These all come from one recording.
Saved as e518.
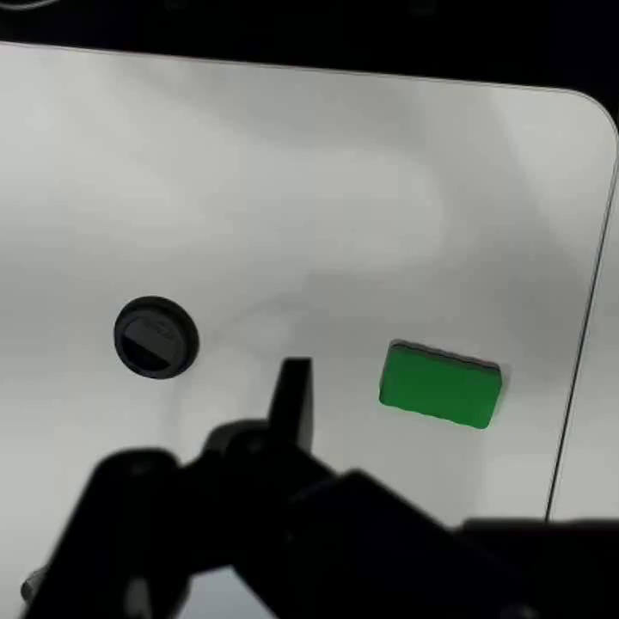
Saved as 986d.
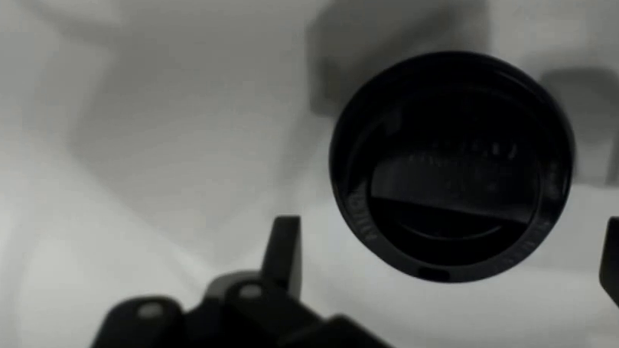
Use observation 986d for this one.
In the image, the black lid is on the right.
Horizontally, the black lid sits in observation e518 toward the left.
